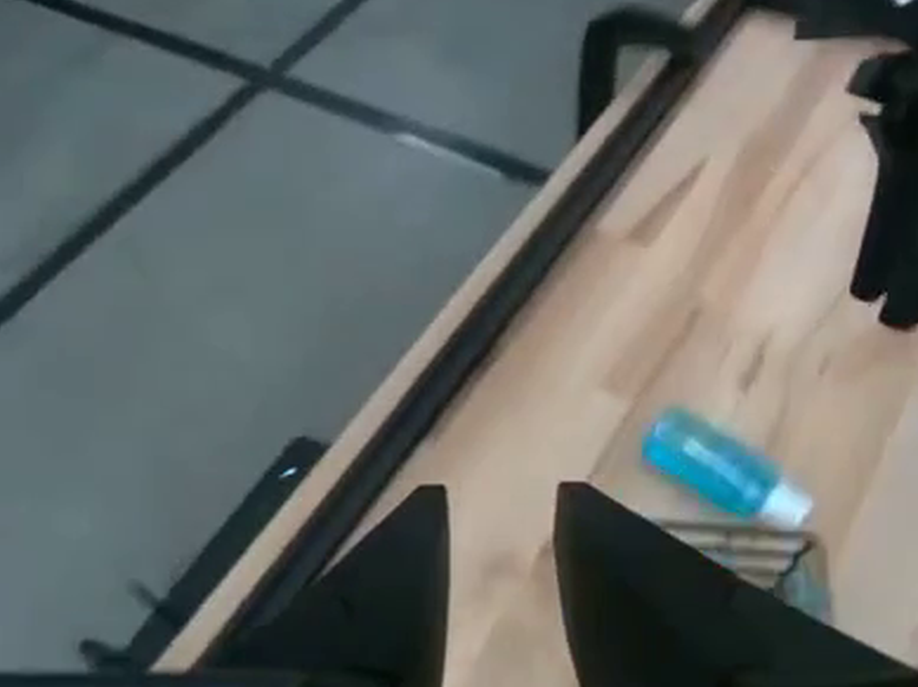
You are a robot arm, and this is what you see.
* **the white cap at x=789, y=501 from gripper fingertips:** 0.35m
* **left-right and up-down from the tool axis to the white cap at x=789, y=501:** 0.18m to the right, 0.15m down
